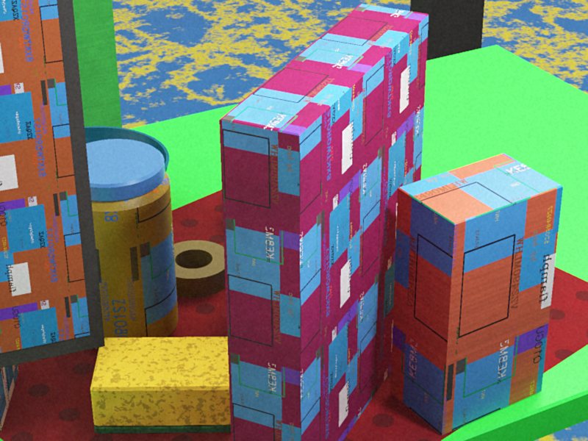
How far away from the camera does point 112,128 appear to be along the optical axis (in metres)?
1.275

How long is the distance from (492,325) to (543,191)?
4.01 inches

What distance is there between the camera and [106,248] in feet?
3.206

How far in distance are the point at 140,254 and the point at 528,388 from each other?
305mm

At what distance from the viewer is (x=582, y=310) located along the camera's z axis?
108.0cm

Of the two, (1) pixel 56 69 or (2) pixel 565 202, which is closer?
(1) pixel 56 69

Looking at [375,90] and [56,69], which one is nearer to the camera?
[56,69]

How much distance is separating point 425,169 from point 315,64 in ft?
1.589

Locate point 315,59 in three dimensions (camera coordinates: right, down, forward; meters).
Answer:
(0.014, -0.103, 0.842)

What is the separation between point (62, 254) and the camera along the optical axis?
32.01 inches

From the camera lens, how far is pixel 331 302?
85.3 centimetres

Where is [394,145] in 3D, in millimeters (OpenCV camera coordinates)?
(69, -51, 904)

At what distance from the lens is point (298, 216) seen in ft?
2.533

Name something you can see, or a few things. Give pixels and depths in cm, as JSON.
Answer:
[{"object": "sponge", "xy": [162, 386], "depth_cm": 92.6}, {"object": "box", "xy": [472, 289], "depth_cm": 89.1}]

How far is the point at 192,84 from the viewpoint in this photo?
3000 millimetres

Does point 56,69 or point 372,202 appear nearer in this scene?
point 56,69

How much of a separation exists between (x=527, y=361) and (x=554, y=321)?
0.384ft

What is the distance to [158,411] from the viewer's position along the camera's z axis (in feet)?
3.062
